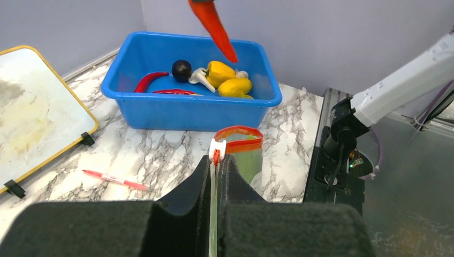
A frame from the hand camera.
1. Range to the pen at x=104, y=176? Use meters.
0.460
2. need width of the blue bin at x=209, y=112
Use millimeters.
389
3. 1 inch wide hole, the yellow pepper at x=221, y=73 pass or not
Nope
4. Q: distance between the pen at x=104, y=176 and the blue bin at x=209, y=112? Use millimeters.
253
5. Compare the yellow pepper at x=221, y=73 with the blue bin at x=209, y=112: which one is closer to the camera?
blue bin
